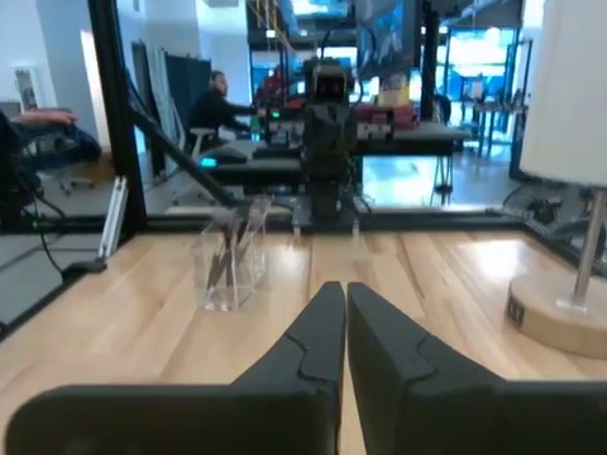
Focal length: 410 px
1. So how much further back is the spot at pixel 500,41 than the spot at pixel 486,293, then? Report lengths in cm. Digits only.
417.8
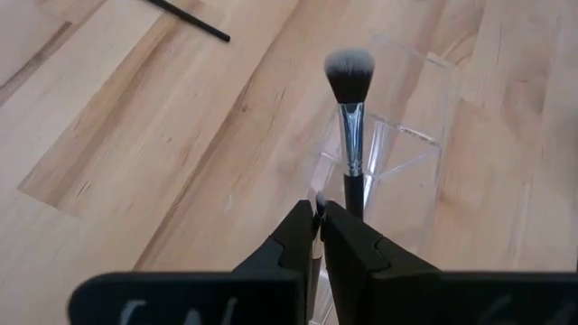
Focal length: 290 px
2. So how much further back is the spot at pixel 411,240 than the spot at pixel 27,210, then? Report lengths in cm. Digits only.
4.8
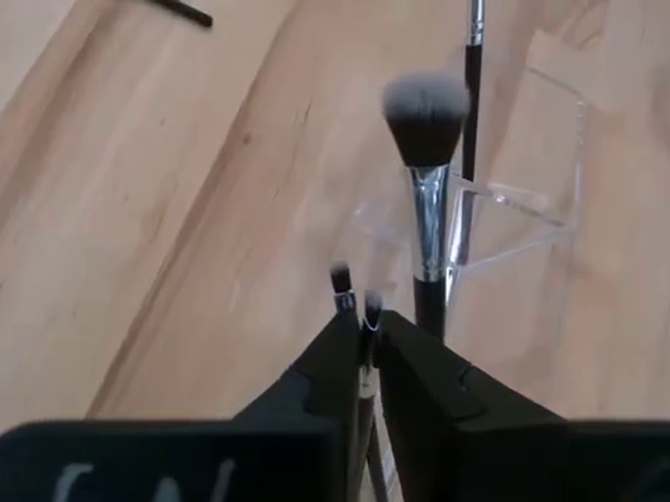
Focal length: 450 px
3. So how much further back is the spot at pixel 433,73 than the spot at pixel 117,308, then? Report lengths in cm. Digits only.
6.5
